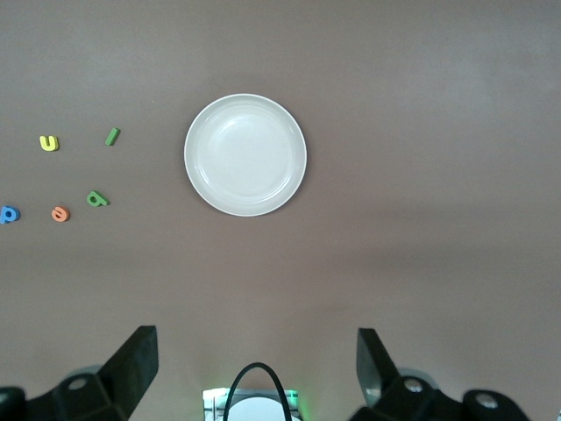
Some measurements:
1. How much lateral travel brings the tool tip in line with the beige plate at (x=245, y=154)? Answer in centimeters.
Approximately 4.7 centimeters left.
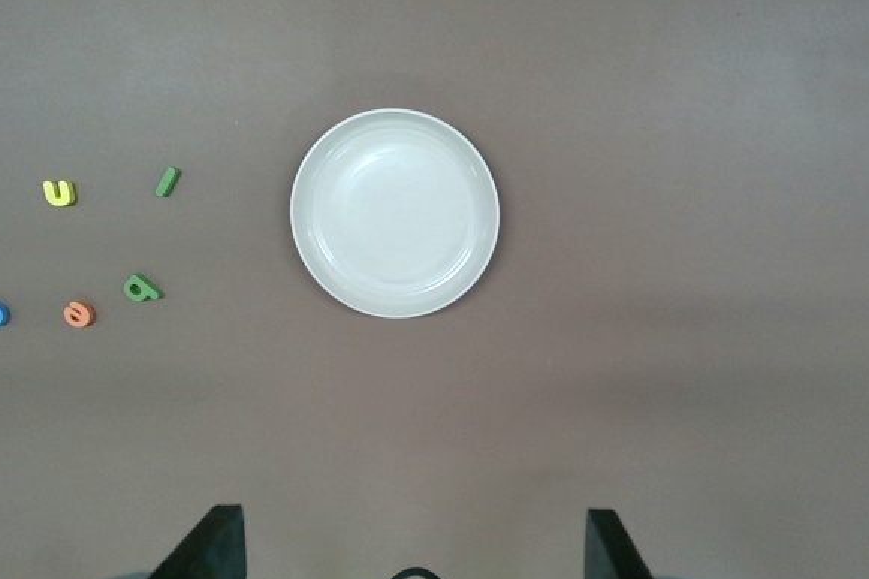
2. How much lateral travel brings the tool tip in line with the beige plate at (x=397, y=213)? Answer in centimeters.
Approximately 4.6 centimeters left.
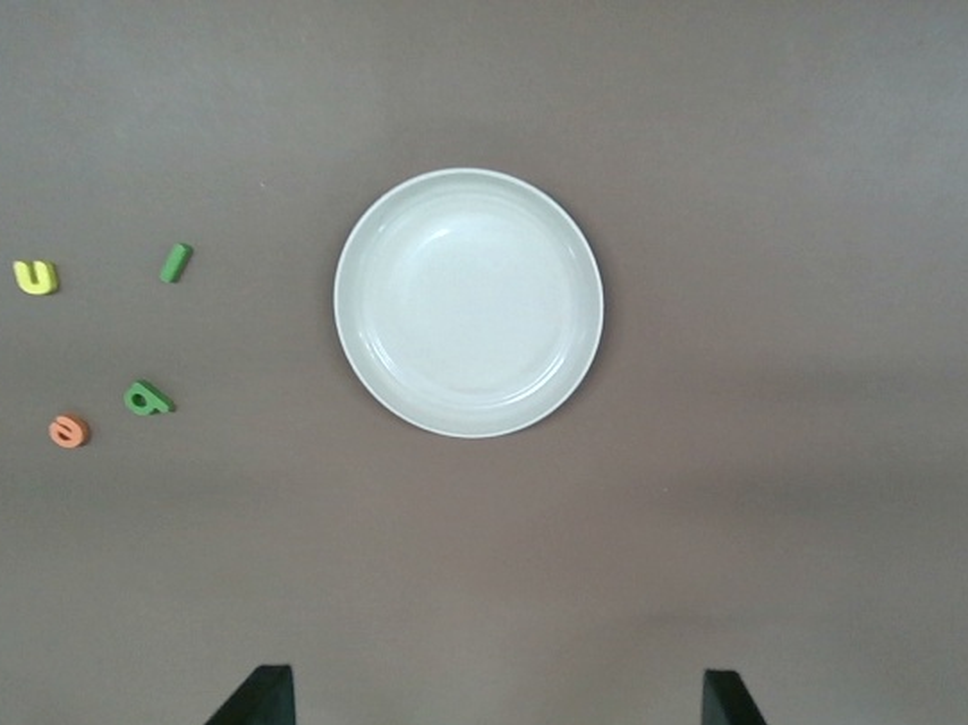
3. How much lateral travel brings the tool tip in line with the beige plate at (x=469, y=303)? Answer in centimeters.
Approximately 4.7 centimeters left.
